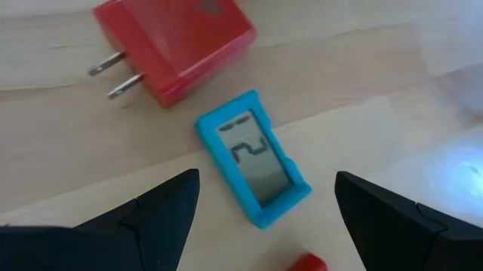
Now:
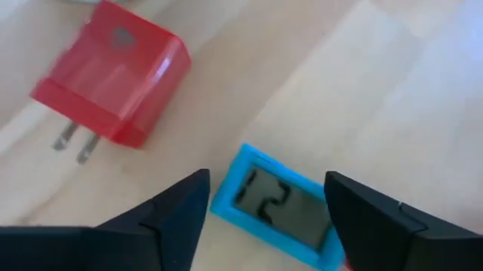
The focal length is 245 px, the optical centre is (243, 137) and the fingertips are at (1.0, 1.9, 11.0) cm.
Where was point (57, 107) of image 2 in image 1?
[117, 34]
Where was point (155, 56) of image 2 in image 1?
[230, 36]
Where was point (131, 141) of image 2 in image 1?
[168, 100]
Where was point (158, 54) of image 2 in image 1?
[235, 36]
